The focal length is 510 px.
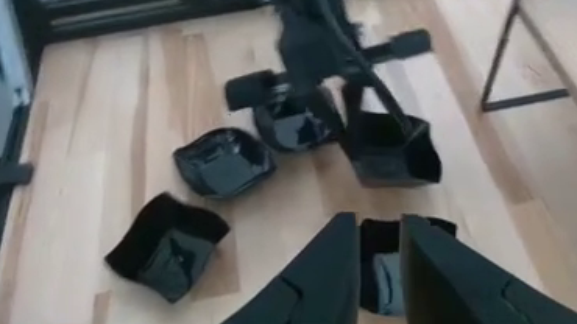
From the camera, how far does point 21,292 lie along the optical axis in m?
0.48

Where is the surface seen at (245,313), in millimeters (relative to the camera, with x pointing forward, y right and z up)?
(66, -5, -19)

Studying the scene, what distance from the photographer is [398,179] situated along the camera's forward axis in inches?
18.93

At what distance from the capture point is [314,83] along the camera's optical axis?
1.336 feet

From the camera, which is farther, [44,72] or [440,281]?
[44,72]

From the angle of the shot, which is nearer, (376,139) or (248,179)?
(376,139)

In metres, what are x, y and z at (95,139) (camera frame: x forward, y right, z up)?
(0.587, -0.214, 0.026)

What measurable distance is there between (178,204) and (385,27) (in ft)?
1.17

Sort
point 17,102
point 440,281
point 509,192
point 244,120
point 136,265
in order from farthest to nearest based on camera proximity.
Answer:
1. point 17,102
2. point 244,120
3. point 509,192
4. point 136,265
5. point 440,281

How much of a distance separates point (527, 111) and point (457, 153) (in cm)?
10.4

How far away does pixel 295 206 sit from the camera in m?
0.51

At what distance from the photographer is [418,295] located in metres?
0.09

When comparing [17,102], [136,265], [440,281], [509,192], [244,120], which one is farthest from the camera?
[17,102]

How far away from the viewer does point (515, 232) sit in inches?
18.27

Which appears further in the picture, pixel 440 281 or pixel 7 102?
pixel 7 102

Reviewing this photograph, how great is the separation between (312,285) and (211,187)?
44.4 cm

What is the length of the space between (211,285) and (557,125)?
398 mm

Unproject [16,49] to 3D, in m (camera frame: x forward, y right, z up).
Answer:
(0.626, -0.323, 0.136)

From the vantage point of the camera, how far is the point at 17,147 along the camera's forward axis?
0.59 m

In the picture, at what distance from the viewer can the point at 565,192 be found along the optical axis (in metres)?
0.48

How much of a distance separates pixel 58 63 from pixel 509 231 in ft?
1.89

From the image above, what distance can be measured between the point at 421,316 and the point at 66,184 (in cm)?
53.0

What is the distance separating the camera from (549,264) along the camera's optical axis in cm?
44.2
